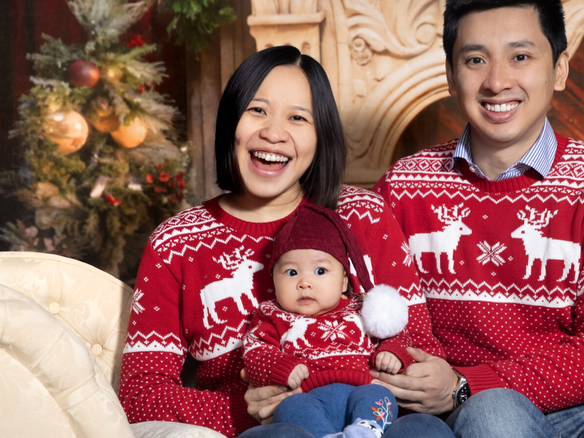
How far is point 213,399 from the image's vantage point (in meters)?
1.59

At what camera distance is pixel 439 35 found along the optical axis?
9.69ft

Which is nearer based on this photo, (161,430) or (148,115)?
(161,430)

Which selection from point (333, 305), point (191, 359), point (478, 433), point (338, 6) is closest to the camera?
point (478, 433)

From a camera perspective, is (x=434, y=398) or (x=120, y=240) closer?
(x=434, y=398)

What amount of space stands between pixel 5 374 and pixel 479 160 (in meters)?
1.13

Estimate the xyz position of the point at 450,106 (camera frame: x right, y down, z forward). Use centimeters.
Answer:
(71, -50, 332)

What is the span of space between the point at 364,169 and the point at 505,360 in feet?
5.19

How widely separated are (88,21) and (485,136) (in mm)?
2081

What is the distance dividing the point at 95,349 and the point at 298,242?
65cm

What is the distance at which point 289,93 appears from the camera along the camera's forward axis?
1687 millimetres

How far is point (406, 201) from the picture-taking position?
71.5 inches

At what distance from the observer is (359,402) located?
1.35 m

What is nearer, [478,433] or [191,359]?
[478,433]

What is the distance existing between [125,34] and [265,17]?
2.05 feet

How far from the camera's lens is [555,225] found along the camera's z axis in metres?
1.64

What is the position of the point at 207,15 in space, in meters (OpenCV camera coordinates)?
(-0.35, -0.85, 3.15)

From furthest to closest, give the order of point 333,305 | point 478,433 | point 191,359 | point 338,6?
point 338,6 → point 191,359 → point 333,305 → point 478,433

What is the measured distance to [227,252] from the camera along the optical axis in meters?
1.69

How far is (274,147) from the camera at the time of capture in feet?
5.46

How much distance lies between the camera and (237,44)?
3.15m

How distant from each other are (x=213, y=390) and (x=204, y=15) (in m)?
1.89

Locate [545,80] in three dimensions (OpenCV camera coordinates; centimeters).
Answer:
(59, -32, 171)
